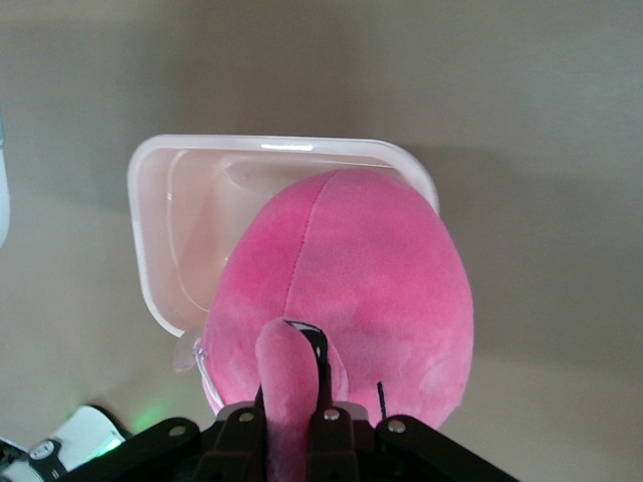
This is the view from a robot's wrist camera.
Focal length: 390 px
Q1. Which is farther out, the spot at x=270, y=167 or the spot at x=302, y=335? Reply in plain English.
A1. The spot at x=270, y=167 is further.

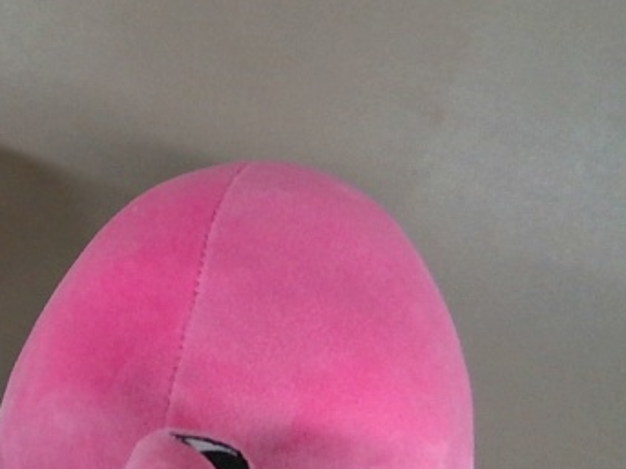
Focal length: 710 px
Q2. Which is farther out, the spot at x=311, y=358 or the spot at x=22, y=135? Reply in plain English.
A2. The spot at x=22, y=135 is further.

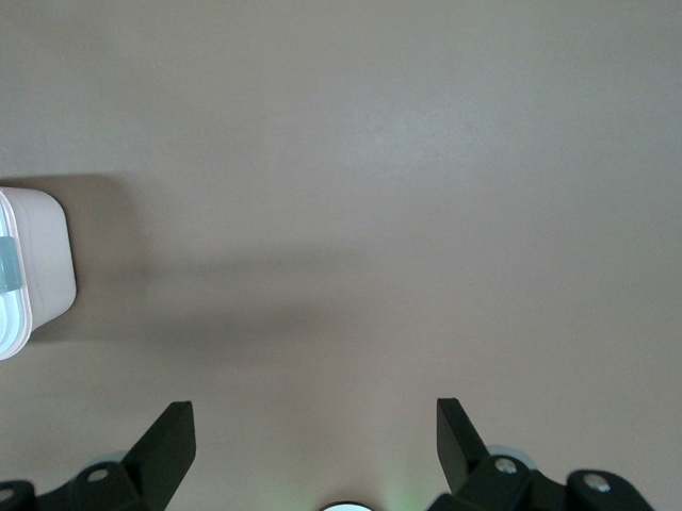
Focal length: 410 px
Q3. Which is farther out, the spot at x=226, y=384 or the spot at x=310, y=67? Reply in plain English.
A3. The spot at x=226, y=384 is further.

